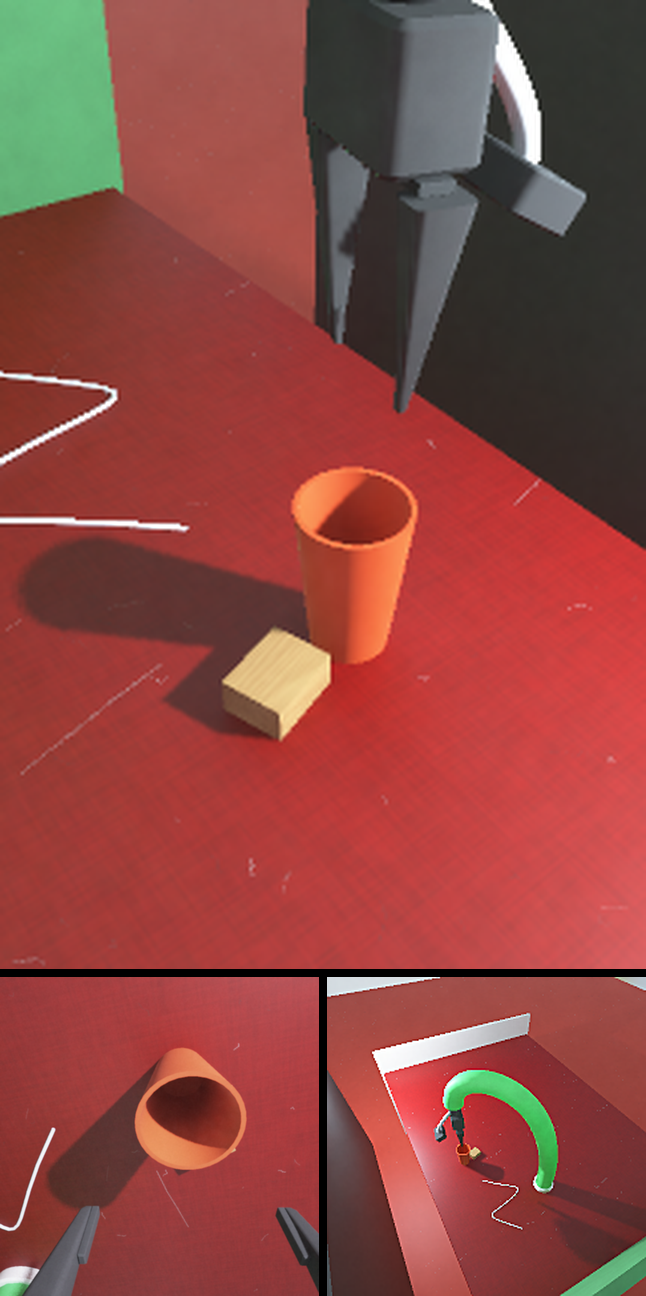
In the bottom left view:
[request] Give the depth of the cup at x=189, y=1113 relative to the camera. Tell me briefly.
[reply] 24.2 cm from the camera.
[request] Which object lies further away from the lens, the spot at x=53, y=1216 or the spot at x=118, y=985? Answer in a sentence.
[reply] The spot at x=53, y=1216 sits farther back.
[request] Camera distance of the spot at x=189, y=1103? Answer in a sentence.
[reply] Its depth is about 25.6 cm.
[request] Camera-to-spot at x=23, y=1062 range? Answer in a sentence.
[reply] That's 25.8 cm.
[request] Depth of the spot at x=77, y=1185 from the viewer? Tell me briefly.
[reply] 33.1 cm, roughly.
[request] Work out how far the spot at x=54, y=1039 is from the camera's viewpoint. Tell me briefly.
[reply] Looks like 24.7 cm.
